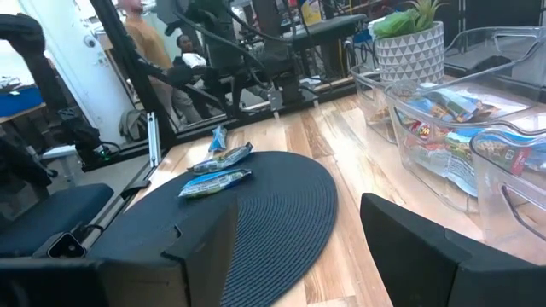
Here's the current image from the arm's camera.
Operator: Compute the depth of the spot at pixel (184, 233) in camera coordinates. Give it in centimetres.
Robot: 7.0 centimetres
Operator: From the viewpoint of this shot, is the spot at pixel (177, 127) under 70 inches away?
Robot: yes
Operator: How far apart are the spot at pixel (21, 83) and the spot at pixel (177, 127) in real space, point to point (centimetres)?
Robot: 393.6 centimetres
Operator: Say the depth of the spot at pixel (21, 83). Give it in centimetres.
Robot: 339.8 centimetres
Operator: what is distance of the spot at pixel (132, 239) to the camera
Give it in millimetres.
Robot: 411 millimetres
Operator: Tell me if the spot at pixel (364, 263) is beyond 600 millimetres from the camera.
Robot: no
